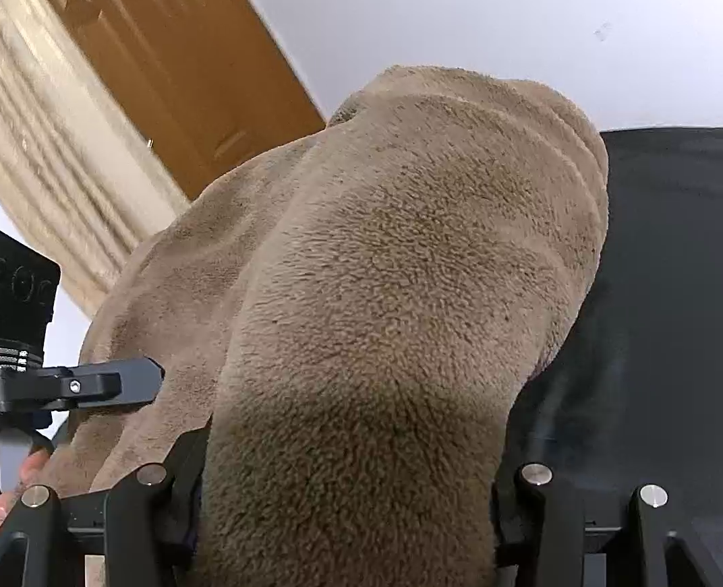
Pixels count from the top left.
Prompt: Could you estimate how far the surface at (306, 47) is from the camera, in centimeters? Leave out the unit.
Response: 147.9

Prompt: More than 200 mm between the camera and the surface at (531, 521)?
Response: no

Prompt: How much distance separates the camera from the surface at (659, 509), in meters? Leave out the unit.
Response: 0.065

